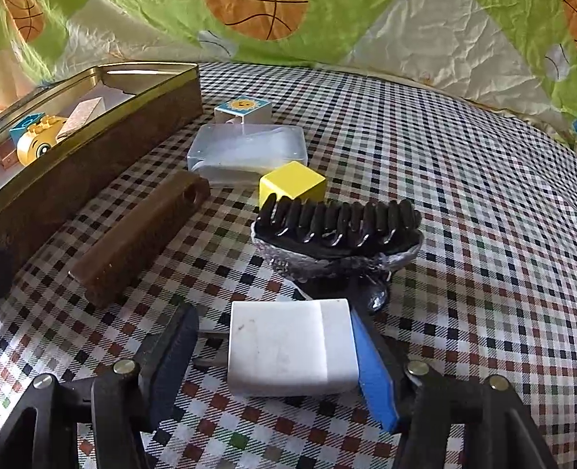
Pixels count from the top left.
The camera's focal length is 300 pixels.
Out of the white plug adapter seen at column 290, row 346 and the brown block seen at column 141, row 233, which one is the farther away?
the brown block
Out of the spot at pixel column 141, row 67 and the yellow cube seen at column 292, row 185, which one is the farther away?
the spot at pixel column 141, row 67
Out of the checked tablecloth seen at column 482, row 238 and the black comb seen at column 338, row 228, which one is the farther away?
the checked tablecloth
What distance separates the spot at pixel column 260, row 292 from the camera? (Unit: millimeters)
141mm
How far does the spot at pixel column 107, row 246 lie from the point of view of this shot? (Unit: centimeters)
12.1cm
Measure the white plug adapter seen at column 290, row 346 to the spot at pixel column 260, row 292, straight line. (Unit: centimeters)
4.4cm
